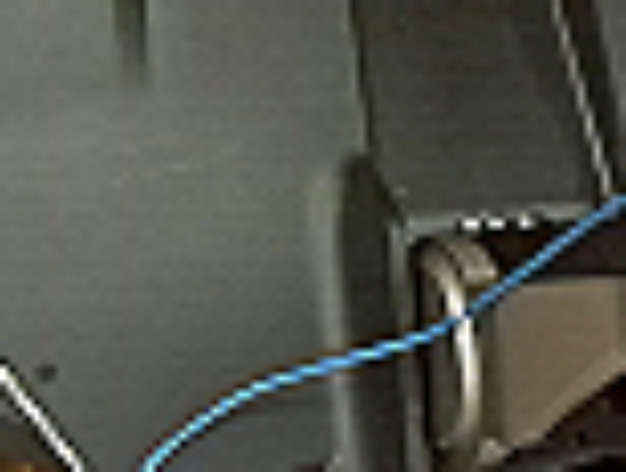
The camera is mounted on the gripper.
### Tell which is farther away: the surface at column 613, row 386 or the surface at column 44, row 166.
Out of the surface at column 613, row 386 and the surface at column 44, row 166, the one further from the camera is the surface at column 44, row 166.

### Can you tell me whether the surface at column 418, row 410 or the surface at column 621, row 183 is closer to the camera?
Between the surface at column 418, row 410 and the surface at column 621, row 183, the one that comes first in depth is the surface at column 418, row 410.

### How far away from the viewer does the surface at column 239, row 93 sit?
The distance from the camera to the surface at column 239, row 93 is 17.4 inches.

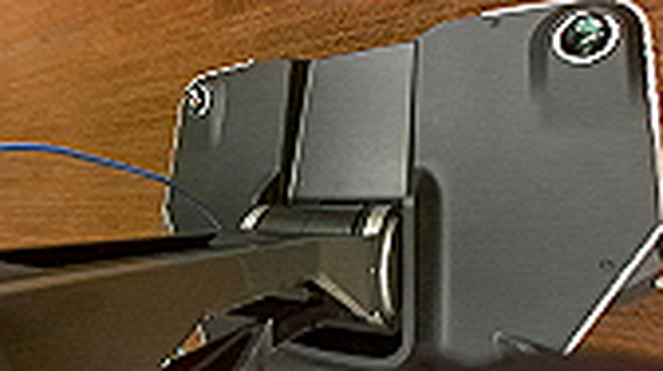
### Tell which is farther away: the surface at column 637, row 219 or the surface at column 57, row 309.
Out of the surface at column 637, row 219 and the surface at column 57, row 309, the one further from the camera is the surface at column 637, row 219.

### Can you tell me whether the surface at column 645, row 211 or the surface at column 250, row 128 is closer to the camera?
Between the surface at column 645, row 211 and the surface at column 250, row 128, the one that comes first in depth is the surface at column 645, row 211.

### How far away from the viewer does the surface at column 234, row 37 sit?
The distance from the camera to the surface at column 234, row 37 is 33.9 inches.

